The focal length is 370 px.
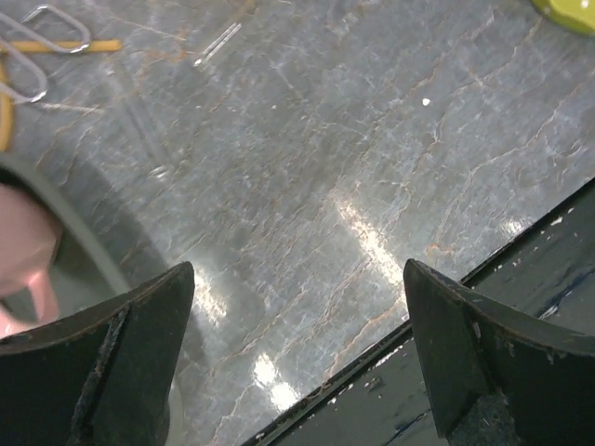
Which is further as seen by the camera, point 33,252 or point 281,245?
point 281,245

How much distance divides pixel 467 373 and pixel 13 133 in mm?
348

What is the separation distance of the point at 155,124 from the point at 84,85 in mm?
64

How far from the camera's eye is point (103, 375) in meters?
0.08

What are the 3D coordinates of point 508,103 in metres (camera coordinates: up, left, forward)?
(0.113, -0.191, 0.336)

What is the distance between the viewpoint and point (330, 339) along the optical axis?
1.023 ft

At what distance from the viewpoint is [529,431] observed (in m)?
0.07

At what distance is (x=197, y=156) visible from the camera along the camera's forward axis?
30.1cm

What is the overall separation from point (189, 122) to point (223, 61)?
5.9 cm

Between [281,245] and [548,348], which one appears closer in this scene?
[548,348]

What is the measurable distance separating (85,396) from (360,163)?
276 mm

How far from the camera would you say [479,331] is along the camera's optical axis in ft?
0.28

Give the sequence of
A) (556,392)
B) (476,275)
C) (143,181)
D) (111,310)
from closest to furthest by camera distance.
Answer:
(556,392)
(111,310)
(143,181)
(476,275)

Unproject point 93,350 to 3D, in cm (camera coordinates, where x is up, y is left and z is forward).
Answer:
(-2.7, 4.5, 7.7)

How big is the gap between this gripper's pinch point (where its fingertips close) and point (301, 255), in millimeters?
161

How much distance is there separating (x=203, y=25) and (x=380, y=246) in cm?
24.1

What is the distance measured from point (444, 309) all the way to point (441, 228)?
0.773ft

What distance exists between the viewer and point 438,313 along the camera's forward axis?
0.365 ft

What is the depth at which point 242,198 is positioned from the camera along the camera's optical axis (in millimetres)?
305

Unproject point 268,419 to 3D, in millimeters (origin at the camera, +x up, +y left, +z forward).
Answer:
(-164, 29, 304)

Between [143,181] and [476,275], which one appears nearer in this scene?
[143,181]

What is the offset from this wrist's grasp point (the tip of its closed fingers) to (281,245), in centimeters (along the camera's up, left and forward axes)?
(0.0, 1.6, 15.9)

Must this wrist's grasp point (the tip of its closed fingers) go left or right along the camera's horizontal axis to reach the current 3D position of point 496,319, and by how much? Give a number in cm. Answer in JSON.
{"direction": "right", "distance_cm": 4.8}

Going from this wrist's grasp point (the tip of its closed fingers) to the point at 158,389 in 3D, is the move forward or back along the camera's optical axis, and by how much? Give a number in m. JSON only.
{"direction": "back", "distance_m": 0.038}

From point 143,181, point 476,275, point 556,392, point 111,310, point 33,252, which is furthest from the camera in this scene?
point 476,275

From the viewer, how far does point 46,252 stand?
0.804ft

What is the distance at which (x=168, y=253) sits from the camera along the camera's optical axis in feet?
0.97
